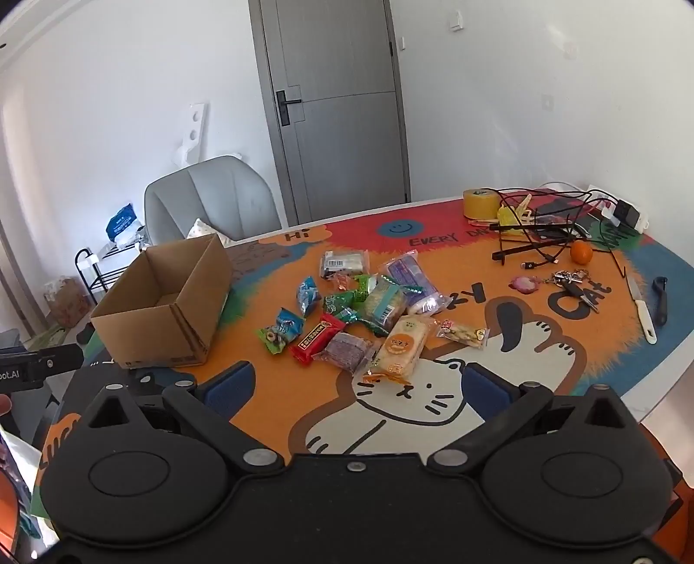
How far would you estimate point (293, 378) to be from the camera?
352mm

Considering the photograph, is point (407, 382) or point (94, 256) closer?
point (407, 382)

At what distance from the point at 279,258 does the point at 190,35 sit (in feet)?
6.231

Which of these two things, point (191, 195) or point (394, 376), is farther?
point (191, 195)

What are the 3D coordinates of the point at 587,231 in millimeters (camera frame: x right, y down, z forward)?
(495, -117, 559)

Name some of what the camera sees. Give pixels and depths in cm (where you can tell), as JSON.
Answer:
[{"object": "purple pack", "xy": [347, 349], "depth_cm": 34.9}, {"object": "colourful cat-print mat", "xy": [433, 403], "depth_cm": 30.1}, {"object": "knife", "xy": [641, 306]}, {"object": "wire stand", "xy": [546, 229]}, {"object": "red bar", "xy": [316, 339], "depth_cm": 37.5}, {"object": "tape roll", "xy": [479, 202], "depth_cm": 62.9}]

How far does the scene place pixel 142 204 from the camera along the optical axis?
1.837 metres

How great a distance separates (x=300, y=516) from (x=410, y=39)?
2.061m

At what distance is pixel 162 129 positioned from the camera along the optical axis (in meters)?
1.627

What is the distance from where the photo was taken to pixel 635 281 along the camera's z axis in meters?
0.398

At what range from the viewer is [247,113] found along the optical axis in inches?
68.21

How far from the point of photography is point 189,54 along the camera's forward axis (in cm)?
142.3

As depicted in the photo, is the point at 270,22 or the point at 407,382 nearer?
the point at 407,382

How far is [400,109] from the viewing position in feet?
6.309

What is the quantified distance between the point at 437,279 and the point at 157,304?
48.4 cm

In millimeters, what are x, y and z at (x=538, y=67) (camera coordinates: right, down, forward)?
(561, -676, 710)

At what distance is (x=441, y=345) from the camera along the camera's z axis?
1.201ft

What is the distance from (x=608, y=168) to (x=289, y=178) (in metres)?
1.827
